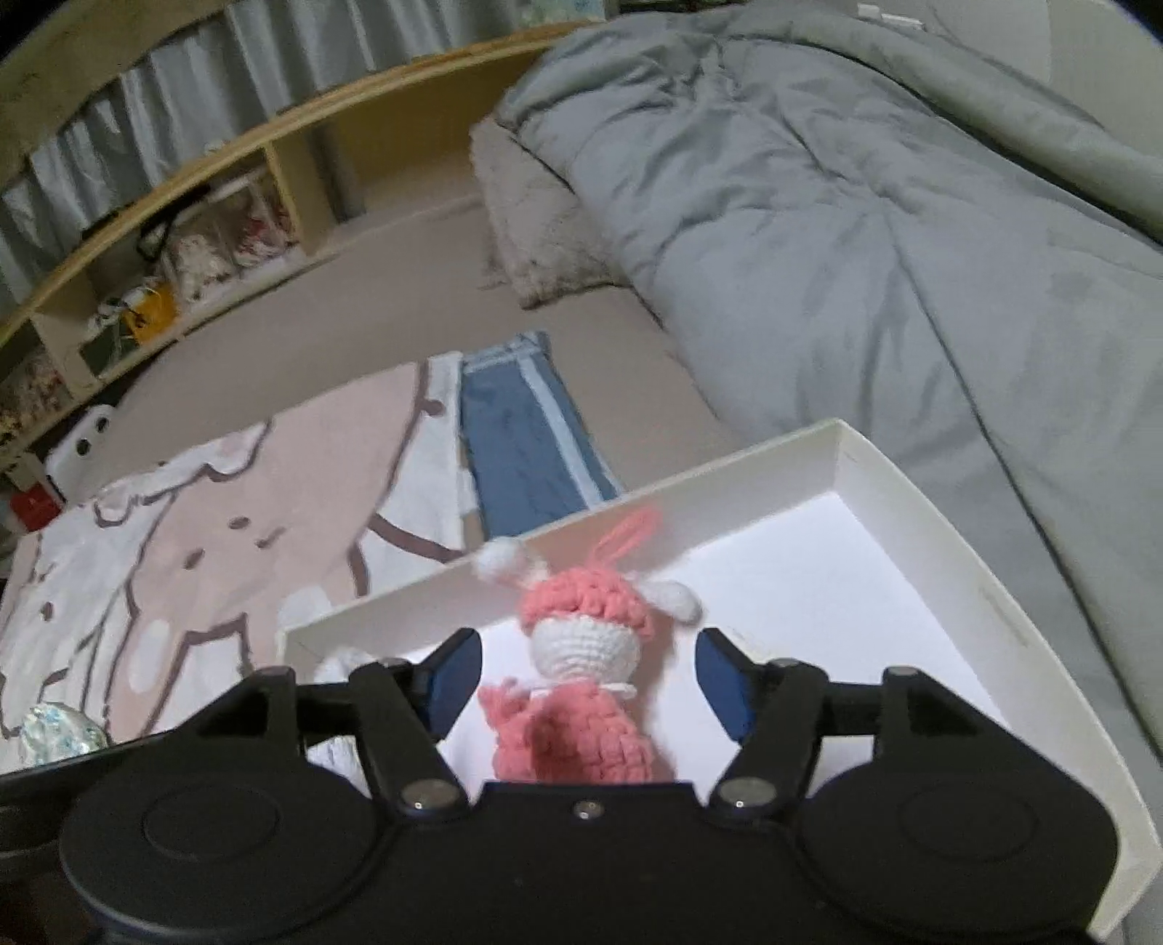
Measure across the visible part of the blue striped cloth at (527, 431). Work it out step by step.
Physical size ≈ 8.6 cm
Endpoints: (468, 453), (578, 413)
Apparent size = sqrt((578 - 468)^2 + (453 - 413)^2) = 117 px
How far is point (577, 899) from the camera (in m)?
0.04
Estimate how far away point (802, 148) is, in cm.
38.1
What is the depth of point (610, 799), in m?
0.06
